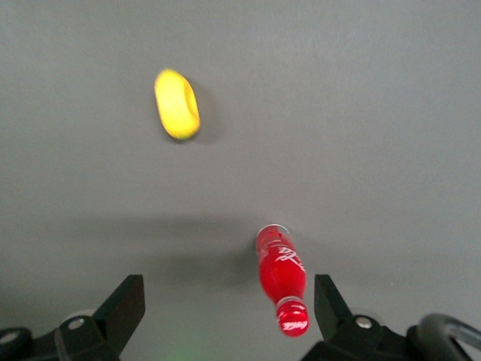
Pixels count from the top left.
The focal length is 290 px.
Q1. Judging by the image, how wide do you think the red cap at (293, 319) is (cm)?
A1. 2.4 centimeters

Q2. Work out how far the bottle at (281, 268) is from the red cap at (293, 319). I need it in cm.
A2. 6.4 centimeters

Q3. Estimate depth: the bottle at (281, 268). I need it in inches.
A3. 11.3 inches

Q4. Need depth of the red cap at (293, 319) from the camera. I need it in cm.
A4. 22.7 centimeters

